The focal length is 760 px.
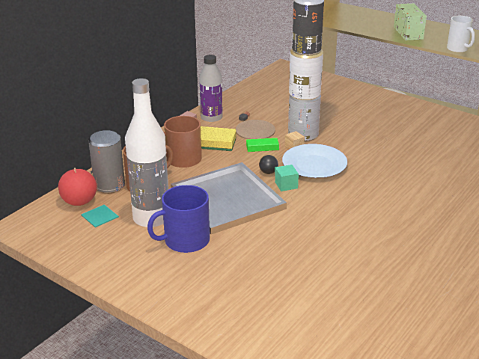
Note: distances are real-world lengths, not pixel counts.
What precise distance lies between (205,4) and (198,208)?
352.5 cm

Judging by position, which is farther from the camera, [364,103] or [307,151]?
[364,103]

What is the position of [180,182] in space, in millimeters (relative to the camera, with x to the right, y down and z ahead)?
(-126, 7, 1634)

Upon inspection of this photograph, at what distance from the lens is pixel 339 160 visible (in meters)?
1.718

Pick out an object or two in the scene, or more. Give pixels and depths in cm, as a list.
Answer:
- tile (99, 215): 155.6 cm
- bottle (145, 158): 144.1 cm

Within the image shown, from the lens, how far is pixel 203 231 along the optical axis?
4.752ft

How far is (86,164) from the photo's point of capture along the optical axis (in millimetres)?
2191

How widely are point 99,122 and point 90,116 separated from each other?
1.74 inches

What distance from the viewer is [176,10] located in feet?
7.514

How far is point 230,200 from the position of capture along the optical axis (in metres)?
1.599

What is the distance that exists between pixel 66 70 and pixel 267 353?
3.562 ft

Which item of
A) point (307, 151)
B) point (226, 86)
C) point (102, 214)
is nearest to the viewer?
point (102, 214)

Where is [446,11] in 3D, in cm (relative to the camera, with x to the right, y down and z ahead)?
(125.4, -101.8, 462.3)

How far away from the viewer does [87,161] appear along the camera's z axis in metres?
2.192

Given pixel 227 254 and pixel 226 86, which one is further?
pixel 226 86

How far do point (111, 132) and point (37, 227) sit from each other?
25.2 cm

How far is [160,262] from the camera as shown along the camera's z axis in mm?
1433

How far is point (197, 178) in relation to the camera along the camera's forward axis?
1.652m
